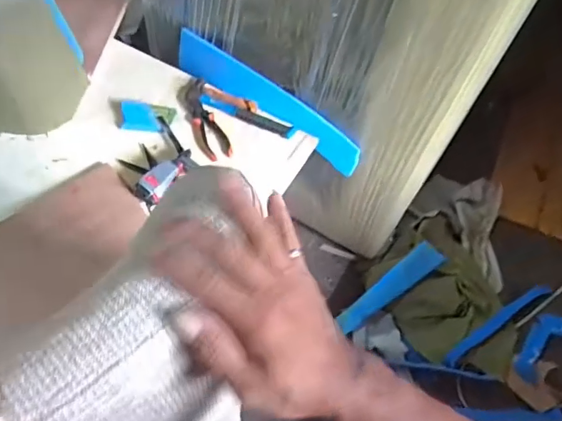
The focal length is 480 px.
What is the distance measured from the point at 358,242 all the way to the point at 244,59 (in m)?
0.632

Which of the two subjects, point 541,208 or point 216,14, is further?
point 541,208

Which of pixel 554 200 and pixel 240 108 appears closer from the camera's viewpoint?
pixel 240 108

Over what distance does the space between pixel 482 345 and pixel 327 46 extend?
0.976 metres

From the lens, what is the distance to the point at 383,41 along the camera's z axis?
0.884 metres

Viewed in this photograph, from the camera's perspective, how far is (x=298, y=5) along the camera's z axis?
0.927m

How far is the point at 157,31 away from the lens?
1238mm

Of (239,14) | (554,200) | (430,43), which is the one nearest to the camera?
(430,43)

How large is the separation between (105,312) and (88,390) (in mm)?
47

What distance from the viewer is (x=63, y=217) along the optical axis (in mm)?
942

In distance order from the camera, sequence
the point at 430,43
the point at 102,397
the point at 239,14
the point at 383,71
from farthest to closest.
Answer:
the point at 239,14
the point at 383,71
the point at 430,43
the point at 102,397

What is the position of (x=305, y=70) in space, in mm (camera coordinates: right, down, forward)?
(51, -300, 1035)

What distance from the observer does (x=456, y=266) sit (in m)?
1.434

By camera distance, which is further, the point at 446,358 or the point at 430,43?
the point at 446,358

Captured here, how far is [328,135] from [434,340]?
706mm

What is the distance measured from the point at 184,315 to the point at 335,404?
114 mm

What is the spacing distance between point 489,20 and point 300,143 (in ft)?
1.459

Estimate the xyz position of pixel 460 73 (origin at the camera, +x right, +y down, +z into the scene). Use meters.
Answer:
(0.309, -0.238, 0.857)

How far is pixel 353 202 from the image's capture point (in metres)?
1.298

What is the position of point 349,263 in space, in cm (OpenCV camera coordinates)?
(20.8, 16.3, 148.9)

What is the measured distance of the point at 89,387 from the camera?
0.279 meters

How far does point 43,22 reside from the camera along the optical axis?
908 millimetres

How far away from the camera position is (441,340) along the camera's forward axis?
4.660 ft
